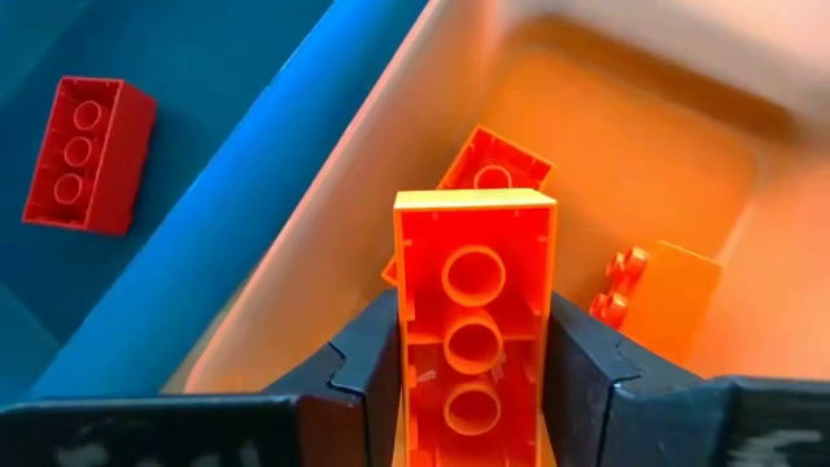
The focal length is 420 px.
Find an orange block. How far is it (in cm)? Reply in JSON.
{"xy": [474, 234], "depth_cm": 8.2}
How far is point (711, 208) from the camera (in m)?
0.158
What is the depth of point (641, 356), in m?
0.069
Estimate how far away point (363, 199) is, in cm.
14.4
